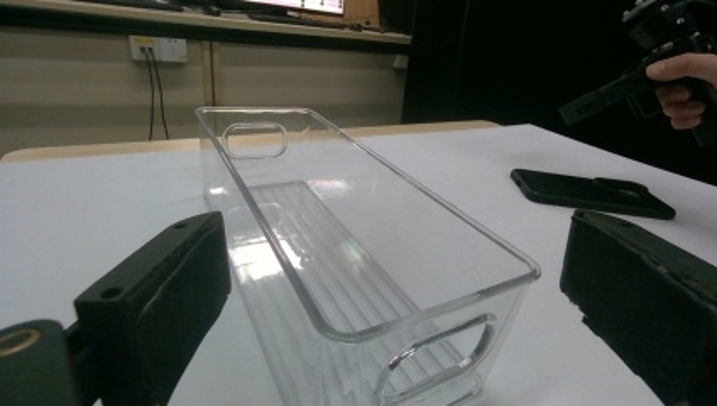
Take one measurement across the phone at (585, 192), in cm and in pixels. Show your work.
Physical size ≈ 17.1 cm
Endpoints: (515, 183), (664, 202)
Apparent size = √((664 − 515)² + (202 − 183)²) = 150 px
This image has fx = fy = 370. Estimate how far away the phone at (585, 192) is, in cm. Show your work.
Depth = focal length × physical size ÷ apparent size = 370 × 17.1 ÷ 150 = 42.2 cm
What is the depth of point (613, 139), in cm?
103.6
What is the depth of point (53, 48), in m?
1.115
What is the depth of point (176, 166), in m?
0.370
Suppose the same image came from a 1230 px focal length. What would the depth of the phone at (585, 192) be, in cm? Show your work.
Depth = focal length × physical size ÷ apparent size = 1230 × 17.1 ÷ 150 = 140.2 cm
